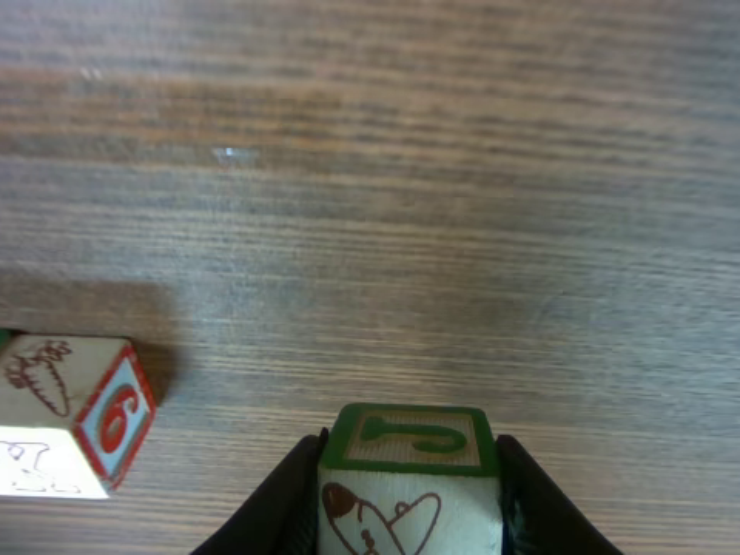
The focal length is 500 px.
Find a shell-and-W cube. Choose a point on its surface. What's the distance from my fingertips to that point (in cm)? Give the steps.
Where the fingertips would meet: pixel (409, 459), depth ~ 9.5 cm
Shell-and-W cube: pixel (409, 475), depth ~ 8.0 cm
Ahead = object depth - fingertip depth = 8.0 - 9.5 = -1.5 cm
Right of the fingertips ~ 0.0 cm
Down from the fingertips ~ -0.3 cm
Distance = sqrt(ahead**2 + right**2 + down**2) = sqrt((-1.5)**2 + 0.0**2 + (-0.3)**2) = 1.5 cm
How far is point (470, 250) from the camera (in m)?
0.114
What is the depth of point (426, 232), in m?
0.112
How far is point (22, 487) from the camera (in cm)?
12.0
